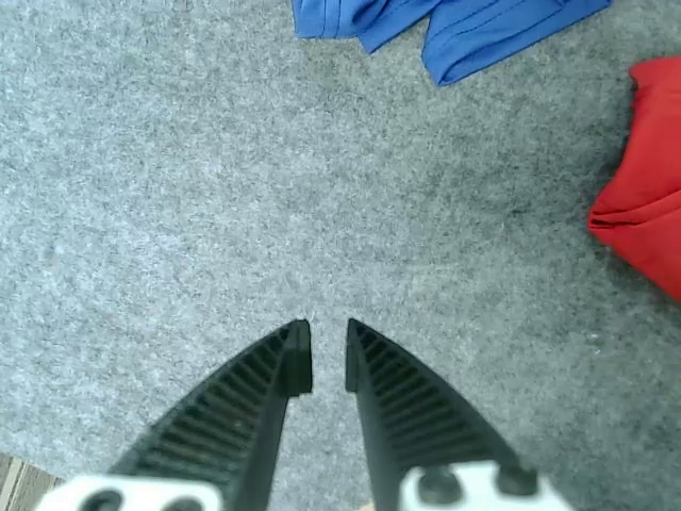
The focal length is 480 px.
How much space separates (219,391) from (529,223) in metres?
0.167

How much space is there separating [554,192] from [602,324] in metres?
0.066

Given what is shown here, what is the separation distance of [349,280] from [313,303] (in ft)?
0.064

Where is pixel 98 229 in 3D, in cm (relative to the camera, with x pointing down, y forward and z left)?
(-1.0, 21.4, 10.2)

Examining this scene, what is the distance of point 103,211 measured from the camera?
21.4cm

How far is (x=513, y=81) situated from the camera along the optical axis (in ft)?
0.672

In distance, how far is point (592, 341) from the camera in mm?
226

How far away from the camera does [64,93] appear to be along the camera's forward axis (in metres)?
0.205

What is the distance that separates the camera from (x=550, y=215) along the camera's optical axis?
21.8 centimetres

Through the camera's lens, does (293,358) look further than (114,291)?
No

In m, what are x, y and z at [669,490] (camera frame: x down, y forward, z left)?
(0.119, 0.240, -0.170)

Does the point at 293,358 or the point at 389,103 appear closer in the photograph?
the point at 293,358

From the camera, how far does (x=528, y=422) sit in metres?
0.233

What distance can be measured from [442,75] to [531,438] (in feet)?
0.566

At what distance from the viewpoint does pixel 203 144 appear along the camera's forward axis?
0.208m

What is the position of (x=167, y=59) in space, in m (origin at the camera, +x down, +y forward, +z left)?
(-0.079, 0.200, 0.067)

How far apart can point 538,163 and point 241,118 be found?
0.429 feet

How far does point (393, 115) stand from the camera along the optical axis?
207 millimetres

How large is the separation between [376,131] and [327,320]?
86mm

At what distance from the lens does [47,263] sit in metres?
0.218
